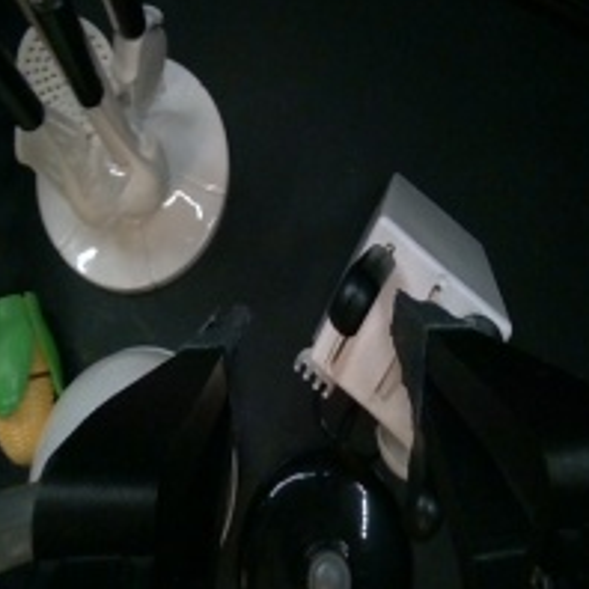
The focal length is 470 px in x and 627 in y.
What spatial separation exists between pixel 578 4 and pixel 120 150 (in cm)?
35.9

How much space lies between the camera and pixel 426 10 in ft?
1.22

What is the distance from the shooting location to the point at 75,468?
75 millimetres

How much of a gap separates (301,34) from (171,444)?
0.34 m

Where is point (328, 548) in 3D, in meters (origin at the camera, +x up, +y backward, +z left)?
(-0.117, -0.292, -0.021)

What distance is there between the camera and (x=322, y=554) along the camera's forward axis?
0.29m

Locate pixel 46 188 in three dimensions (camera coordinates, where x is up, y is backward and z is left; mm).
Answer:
(57, -331, 178)

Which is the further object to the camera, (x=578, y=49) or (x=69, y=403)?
(x=578, y=49)

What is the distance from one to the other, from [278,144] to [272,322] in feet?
0.34

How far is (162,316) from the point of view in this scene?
331 millimetres

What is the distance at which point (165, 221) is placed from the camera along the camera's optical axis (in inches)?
12.91

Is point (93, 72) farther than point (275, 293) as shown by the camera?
No

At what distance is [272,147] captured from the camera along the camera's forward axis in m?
0.35

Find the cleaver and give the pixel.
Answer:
(441, 257)

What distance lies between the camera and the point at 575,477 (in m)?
0.07

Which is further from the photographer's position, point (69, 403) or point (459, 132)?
point (459, 132)

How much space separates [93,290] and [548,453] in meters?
0.32

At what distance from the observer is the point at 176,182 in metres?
0.33
